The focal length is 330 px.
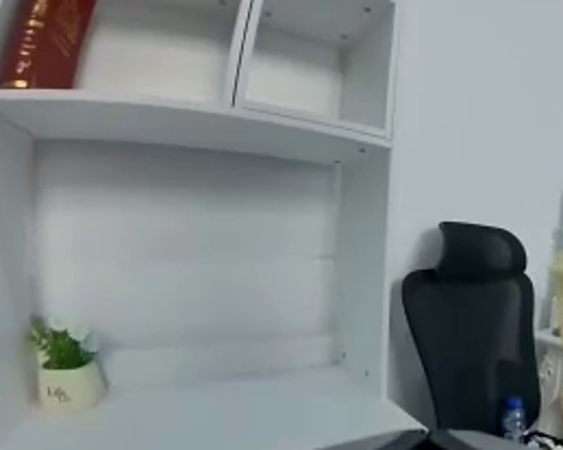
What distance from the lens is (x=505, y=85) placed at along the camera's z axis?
0.927 metres

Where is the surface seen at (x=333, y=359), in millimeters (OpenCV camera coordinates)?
(118, 346, 805)

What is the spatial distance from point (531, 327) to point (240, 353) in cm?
88.7

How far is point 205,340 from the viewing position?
0.760 m

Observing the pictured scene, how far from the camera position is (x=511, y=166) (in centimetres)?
92.6

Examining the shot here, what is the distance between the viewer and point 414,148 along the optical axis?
2.760 ft

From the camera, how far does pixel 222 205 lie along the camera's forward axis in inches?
30.81

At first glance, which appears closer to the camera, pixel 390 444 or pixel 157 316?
pixel 390 444

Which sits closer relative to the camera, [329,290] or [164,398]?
[164,398]

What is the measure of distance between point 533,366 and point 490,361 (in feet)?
0.672

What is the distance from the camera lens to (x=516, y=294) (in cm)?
83.3

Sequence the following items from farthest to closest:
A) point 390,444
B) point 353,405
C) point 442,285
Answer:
1. point 442,285
2. point 353,405
3. point 390,444

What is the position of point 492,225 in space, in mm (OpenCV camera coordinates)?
(659, -15, 898)

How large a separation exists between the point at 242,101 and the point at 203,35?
0.341 metres

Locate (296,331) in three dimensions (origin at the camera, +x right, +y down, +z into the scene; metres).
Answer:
(0.028, 0.261, 0.804)

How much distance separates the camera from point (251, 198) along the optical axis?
795 mm

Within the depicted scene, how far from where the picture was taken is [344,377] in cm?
71.1

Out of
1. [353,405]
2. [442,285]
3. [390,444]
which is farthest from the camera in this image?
[442,285]

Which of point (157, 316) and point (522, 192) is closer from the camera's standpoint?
point (157, 316)

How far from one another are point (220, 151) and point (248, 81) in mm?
174

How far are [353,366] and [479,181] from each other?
0.680 m

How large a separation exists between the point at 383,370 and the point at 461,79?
88.9 cm

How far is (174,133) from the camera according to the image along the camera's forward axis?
0.658m
